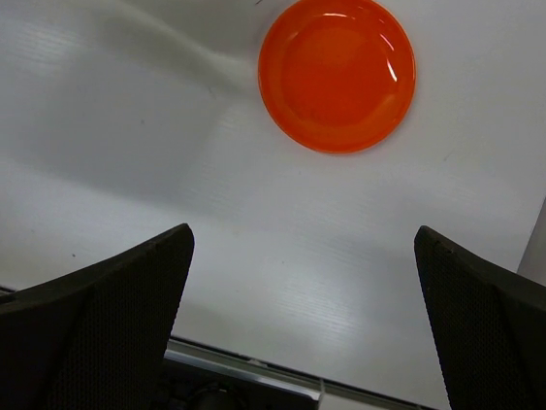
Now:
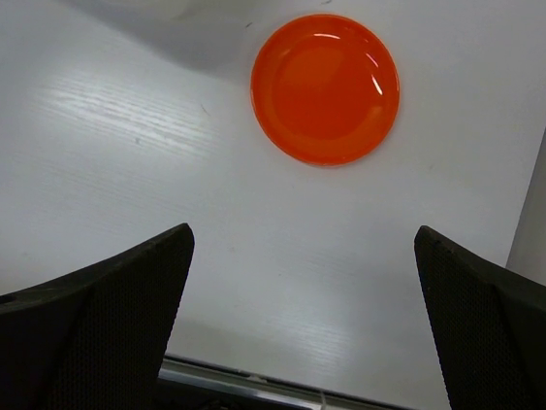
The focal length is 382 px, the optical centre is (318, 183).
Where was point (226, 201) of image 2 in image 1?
[231, 186]
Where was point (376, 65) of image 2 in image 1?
[392, 48]
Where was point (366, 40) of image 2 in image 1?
[382, 21]
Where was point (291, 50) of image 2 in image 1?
[302, 30]
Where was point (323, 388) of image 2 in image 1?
[323, 376]
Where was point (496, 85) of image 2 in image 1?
[521, 72]
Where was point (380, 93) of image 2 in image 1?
[395, 79]
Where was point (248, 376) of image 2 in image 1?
[249, 360]
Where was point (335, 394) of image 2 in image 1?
[334, 383]
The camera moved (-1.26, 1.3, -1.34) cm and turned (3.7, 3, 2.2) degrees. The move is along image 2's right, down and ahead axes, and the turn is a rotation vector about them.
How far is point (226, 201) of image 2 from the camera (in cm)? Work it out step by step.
Match in image 1: (231, 186)
Lens distortion: small
Without the rotation = (231, 186) rotated by (-3.7, -3, -2.2) degrees = (210, 215)
Parallax in x = 210 - 226 = -16 px
Pixels from centre = 210 - 318 = -108 px
Depth = (focal length * move right - pixels from centre * move ahead) / parallax = (382 * (-1.26) - (-108) * (-1.34)) / (-16) = (-481.32 - 144.72) / (-16) = -626.04 / (-16) = 39.1 cm
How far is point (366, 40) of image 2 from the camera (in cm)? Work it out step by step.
Match in image 1: (382, 21)
Lens distortion: small
Without the rotation = (382, 21) rotated by (-3.7, -3, -2.2) degrees = (355, 48)
Parallax in x = 355 - 366 = -11 px
Pixels from centre = 355 - 318 = 37 px
Depth = (focal length * move right - pixels from centre * move ahead) / parallax = (382 * (-1.26) - 37 * (-1.34)) / (-11) = (-481.32 - (-49.58)) / (-11) = -431.74 / (-11) = 39.2 cm
